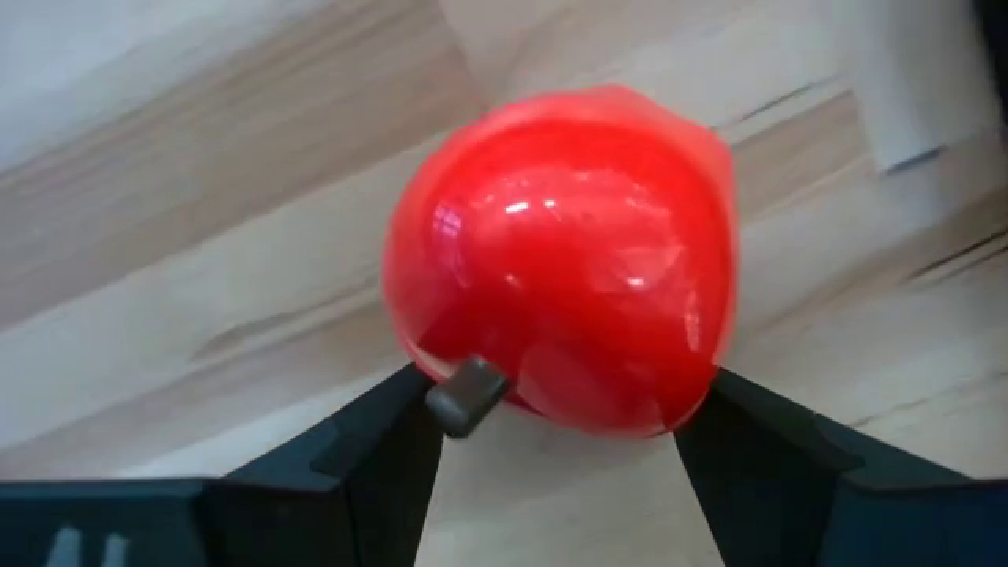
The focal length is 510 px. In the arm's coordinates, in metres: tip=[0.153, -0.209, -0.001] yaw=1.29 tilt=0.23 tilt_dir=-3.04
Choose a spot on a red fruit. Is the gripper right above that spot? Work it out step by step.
Red fruit: pixel (561, 259)
Where the gripper would land: (562, 373)
Offset right in the picture ≈ -0.001 m
Offset up in the picture ≈ 0.028 m
Picture right, in the arm's axes = (cos(yaw), sin(yaw)) = (cos(1.29), sin(1.29)) = (0.277, 0.961)
Picture up, in the arm's axes = (-sin(yaw), cos(yaw)) = (-0.961, 0.277)
Move = offset right · picture right + offset up · picture up = -0.001 · (0.277, 0.961) + 0.028 · (-0.961, 0.277) = (-0.027, 0.007) m
Goal = tip + move = (0.153, -0.209) + (-0.027, 0.007) = (0.126, -0.202) m
Distance to move = √((-0.027)² + 0.007²) = 0.028 m
Lined up (within 0.02 m)? 0.028 ≥ 0.02, so no
